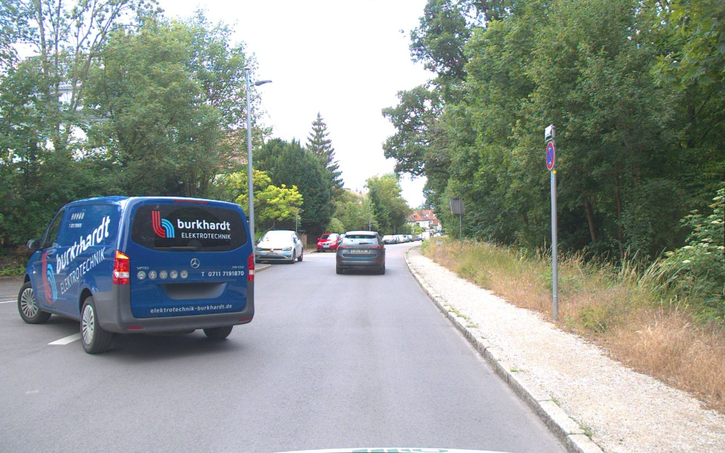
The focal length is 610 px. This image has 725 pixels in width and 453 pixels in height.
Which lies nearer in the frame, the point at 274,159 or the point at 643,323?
the point at 643,323

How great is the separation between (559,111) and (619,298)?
253 inches

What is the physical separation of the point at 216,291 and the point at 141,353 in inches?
42.3

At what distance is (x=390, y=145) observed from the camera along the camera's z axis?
2814 inches

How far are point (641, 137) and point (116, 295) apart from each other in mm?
11150

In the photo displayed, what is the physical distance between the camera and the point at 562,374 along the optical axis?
6.07 meters

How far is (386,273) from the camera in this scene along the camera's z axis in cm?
2199

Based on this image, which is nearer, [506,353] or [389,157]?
[506,353]

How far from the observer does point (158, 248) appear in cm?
689

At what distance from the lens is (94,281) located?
7.35 metres

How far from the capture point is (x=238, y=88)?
83.3ft

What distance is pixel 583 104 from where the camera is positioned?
14.1 metres

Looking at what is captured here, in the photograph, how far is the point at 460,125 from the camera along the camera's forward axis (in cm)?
2852

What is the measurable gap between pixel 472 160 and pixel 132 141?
14277 mm

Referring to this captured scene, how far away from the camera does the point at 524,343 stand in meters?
7.69

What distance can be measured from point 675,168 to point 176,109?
52.6 ft

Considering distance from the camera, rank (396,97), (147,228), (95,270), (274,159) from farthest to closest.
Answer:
(396,97) → (274,159) → (95,270) → (147,228)

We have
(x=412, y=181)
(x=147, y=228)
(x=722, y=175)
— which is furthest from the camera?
(x=412, y=181)

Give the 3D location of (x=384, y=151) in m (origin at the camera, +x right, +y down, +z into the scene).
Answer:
(1.93, -7.98, 71.73)

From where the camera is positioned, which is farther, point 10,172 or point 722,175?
point 10,172

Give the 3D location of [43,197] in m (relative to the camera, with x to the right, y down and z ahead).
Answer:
(-9.54, -0.71, 17.90)

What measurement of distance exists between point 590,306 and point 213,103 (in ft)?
66.1

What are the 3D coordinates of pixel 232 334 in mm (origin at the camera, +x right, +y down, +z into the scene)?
(-1811, 1420, 8142)
